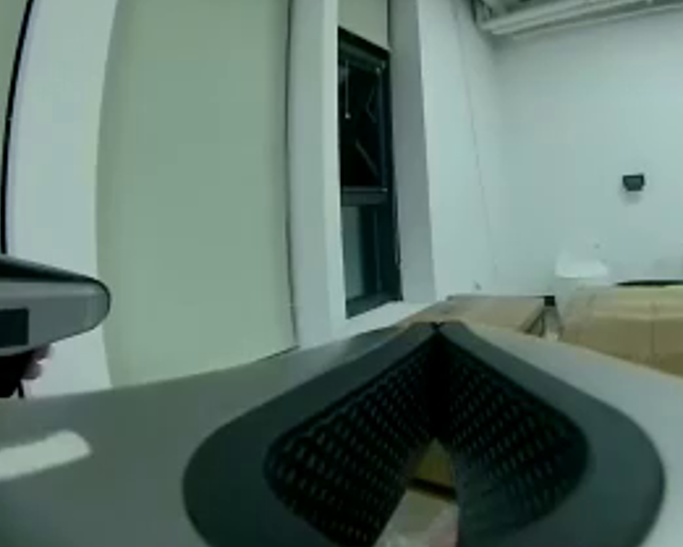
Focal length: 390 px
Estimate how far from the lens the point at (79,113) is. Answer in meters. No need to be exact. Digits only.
0.9
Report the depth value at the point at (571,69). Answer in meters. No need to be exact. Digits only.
2.4
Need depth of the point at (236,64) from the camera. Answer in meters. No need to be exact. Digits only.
1.3
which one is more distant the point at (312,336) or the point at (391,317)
point at (391,317)
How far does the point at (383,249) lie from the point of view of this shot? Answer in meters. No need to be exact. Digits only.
2.3
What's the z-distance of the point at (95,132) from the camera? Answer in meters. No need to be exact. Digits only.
0.9
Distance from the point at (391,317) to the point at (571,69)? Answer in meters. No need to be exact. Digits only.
2.4
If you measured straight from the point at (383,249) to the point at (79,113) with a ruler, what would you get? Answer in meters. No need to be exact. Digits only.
1.7
